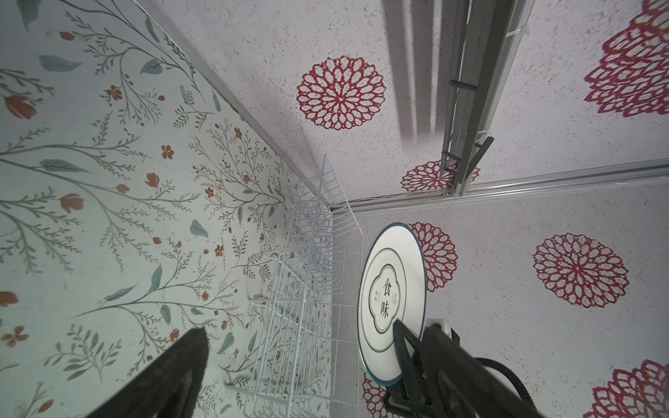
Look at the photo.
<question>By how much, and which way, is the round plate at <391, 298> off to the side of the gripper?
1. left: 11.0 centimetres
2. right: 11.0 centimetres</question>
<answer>2</answer>
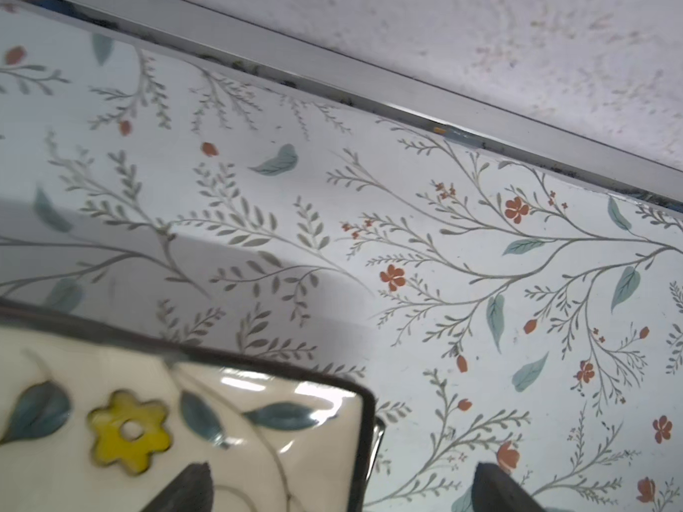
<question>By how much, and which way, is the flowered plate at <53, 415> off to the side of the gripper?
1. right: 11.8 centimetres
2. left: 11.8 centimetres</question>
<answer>2</answer>
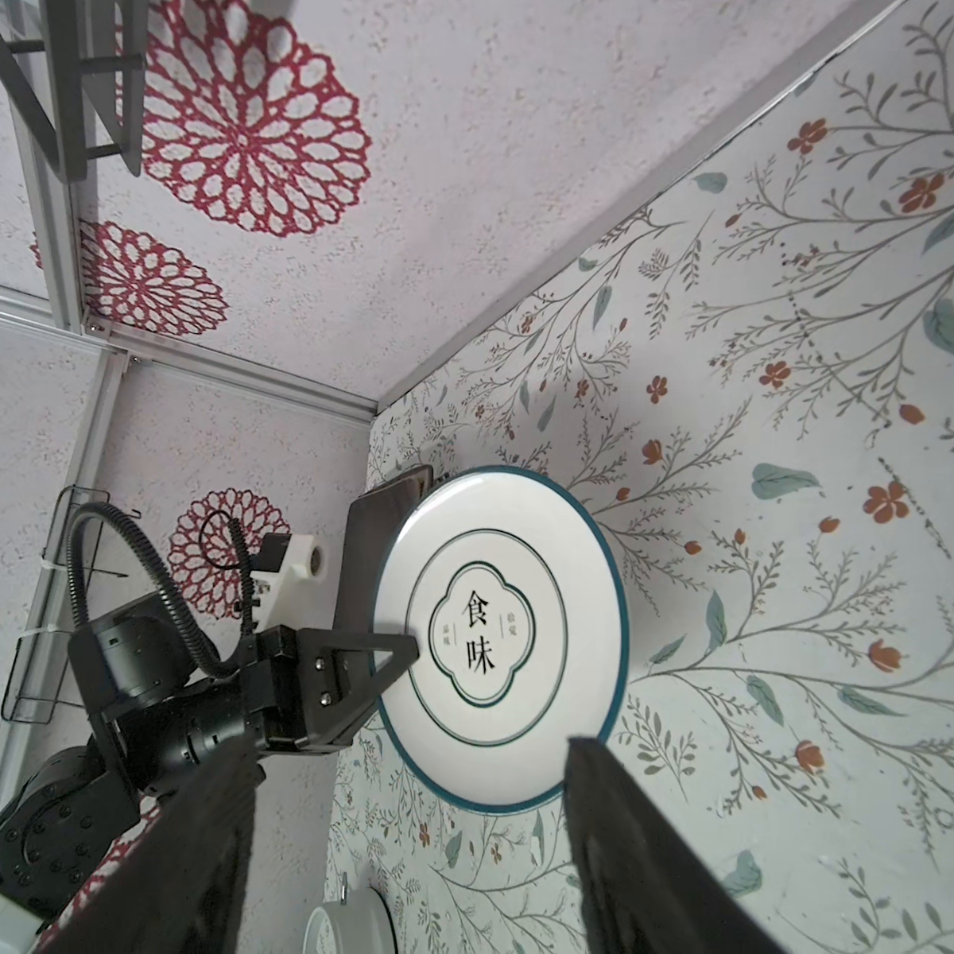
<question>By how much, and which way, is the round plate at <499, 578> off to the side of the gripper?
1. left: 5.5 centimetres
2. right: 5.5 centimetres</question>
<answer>2</answer>
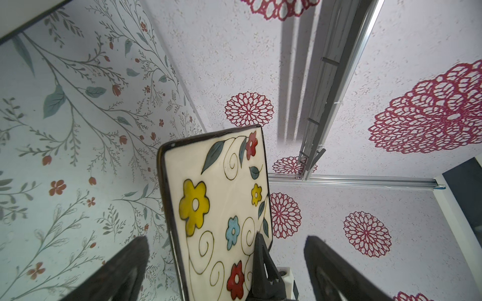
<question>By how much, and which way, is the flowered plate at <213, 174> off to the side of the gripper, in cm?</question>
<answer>Left: 1.2 centimetres.</answer>
